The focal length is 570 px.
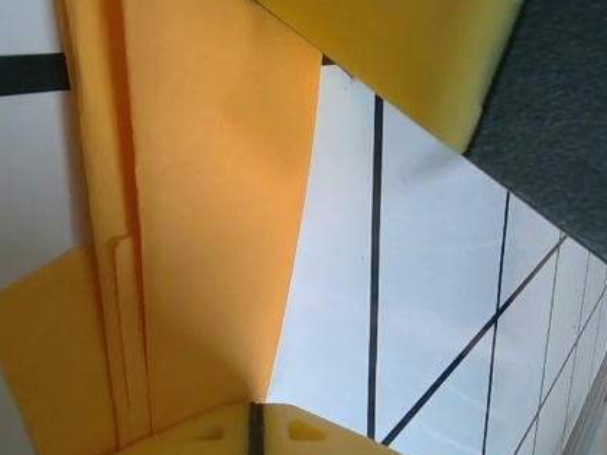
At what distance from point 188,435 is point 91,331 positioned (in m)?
0.021

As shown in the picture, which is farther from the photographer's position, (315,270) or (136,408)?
(315,270)

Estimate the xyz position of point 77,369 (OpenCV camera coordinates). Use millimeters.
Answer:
(-28, 18, 68)

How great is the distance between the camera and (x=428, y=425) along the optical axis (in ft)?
0.596

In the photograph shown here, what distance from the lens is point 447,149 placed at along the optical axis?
0.515 ft

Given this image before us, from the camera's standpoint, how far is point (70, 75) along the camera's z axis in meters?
0.061

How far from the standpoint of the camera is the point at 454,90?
6.1cm

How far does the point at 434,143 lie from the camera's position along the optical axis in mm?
149

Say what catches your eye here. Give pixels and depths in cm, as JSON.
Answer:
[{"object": "paper plane", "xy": [205, 163], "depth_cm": 7.9}]

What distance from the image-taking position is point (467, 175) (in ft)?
0.569

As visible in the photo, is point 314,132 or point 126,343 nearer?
point 126,343

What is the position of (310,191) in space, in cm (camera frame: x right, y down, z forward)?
(0.1, -0.7, 10.5)

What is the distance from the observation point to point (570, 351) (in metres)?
0.397

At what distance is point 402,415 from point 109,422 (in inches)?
4.16

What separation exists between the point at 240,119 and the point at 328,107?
0.089ft

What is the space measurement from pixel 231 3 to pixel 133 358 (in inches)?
1.97

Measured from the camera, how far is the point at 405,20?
63mm

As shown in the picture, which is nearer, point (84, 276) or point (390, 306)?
point (84, 276)
